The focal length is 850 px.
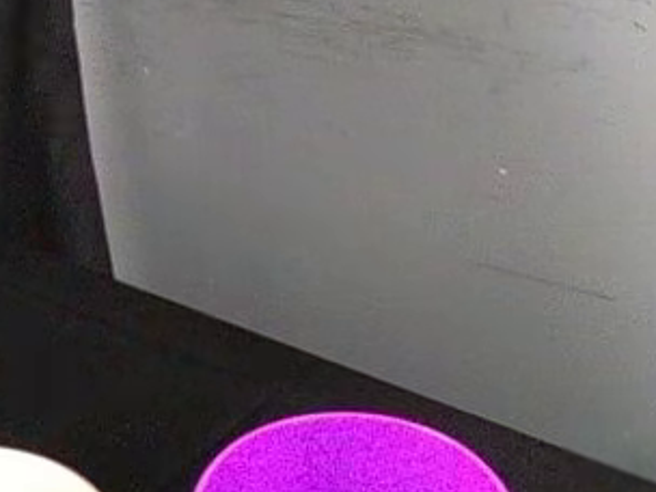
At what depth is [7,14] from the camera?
33.76 inches

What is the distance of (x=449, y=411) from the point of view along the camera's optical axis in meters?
0.470

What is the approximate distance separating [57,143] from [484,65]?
44.3 centimetres

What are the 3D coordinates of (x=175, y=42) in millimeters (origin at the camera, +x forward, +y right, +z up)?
(883, -160, 214)

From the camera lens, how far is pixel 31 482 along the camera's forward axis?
0.992 feet

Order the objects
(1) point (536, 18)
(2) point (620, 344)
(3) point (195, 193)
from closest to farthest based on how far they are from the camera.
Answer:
(1) point (536, 18), (2) point (620, 344), (3) point (195, 193)

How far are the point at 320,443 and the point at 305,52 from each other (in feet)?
2.252

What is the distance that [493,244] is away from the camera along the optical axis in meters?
0.771

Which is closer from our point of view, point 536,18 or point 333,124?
point 536,18

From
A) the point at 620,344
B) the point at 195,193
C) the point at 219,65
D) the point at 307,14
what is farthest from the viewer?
the point at 195,193

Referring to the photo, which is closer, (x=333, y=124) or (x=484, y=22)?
(x=484, y=22)

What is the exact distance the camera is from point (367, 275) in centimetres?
85.5

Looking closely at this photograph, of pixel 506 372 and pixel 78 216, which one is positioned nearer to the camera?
pixel 506 372

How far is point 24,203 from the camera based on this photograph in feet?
2.989

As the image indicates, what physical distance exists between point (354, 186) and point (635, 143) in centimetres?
26.3

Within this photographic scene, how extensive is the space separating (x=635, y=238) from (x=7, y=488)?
549 millimetres

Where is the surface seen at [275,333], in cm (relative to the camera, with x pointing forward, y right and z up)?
(95.0, -6.0, -9.8)

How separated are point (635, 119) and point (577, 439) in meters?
0.303

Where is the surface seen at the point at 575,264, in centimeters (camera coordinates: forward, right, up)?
(73.7, 21.0, -1.6)

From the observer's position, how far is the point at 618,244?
711mm

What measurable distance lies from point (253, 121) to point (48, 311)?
1.200 ft

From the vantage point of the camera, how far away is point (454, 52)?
28.67 inches

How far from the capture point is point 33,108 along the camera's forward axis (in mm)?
871
